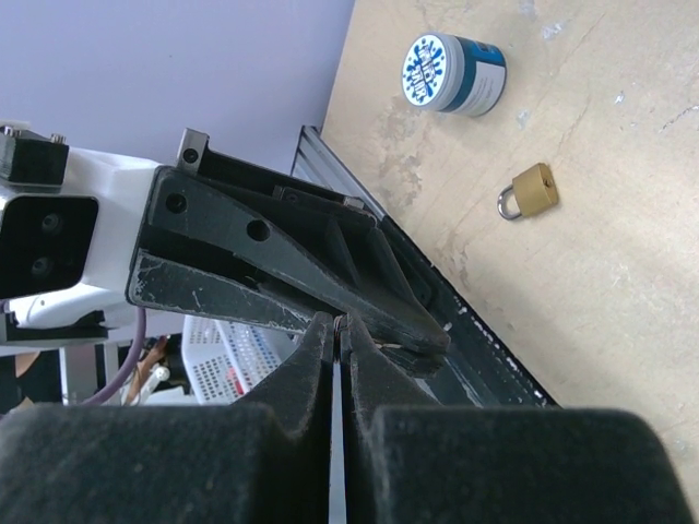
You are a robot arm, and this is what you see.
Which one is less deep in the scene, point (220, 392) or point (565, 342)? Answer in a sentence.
Looking at point (220, 392) and point (565, 342), the camera sits closer to point (565, 342).
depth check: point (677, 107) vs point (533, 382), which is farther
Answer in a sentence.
When point (677, 107) and point (533, 382) are compared by camera distance, the farther is point (533, 382).
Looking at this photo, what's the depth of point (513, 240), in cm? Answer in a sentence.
Along the camera's viewing axis, point (513, 240) is 43.1 centimeters out.
